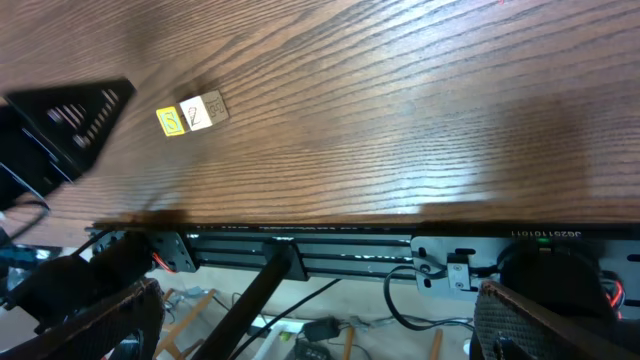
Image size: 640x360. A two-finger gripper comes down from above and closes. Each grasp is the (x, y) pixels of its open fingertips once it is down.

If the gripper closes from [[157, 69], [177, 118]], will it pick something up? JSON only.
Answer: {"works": false, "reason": "finger_hits_object"}

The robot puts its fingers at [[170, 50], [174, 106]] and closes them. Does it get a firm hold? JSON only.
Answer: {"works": false, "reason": "finger_hits_object"}

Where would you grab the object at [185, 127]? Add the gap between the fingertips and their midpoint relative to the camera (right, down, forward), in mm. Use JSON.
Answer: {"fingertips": [[187, 89], [207, 134]], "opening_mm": 51, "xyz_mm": [-130, -72, 352]}

